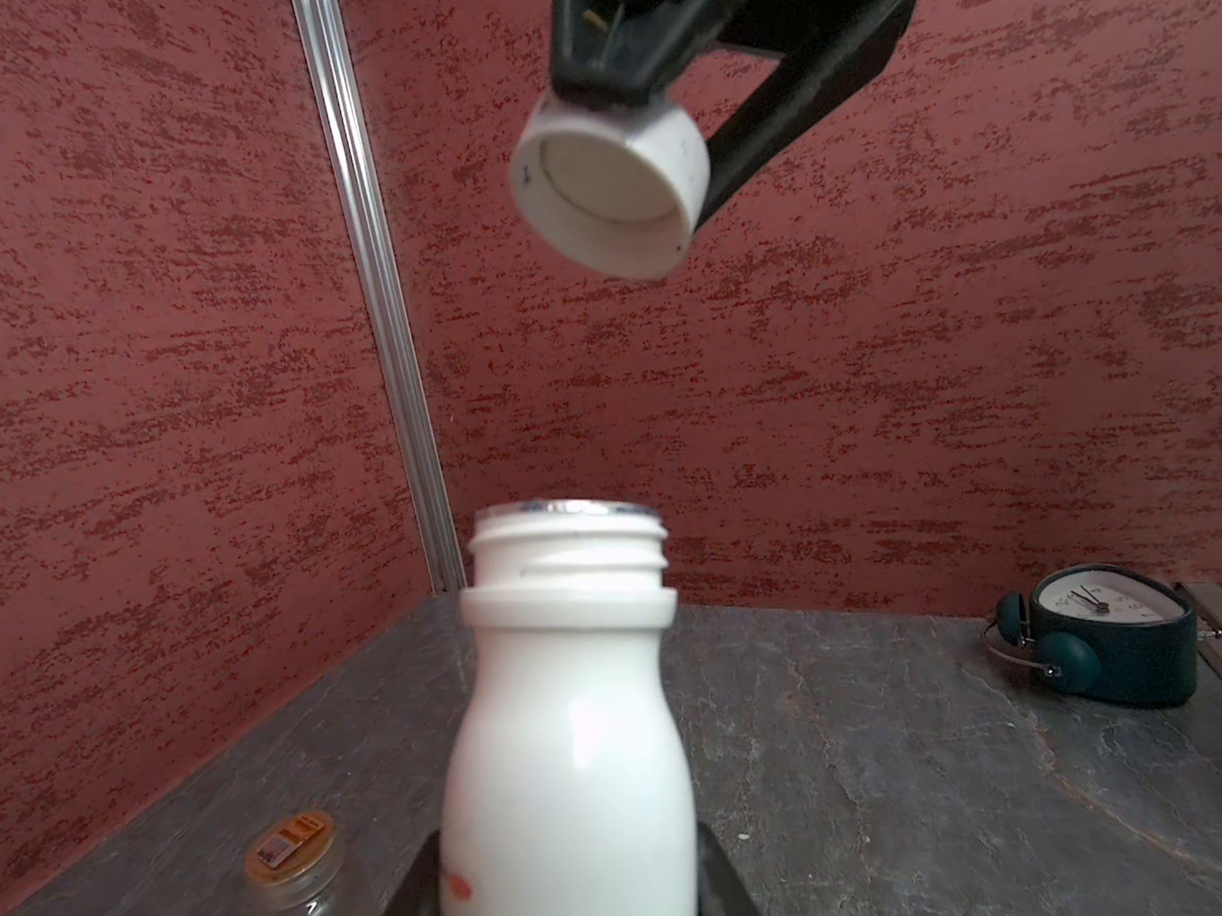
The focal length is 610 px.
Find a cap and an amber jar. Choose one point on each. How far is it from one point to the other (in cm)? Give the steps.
Cap: at (609, 198), depth: about 9.7 cm
Amber jar: at (301, 904), depth: about 25.5 cm
Offset across the image: about 23.3 cm
Depth offset = 25.5 - 9.7 = 15.8 cm
Total distance = sqrt(offset across the image^2 + depth offset^2) = sqrt(23.3^2 + 15.8^2) = 28.2 cm
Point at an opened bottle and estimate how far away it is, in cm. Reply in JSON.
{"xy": [564, 727], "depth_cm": 7.1}
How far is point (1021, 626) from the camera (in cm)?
42.5
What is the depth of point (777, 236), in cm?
54.8
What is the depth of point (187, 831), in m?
0.433
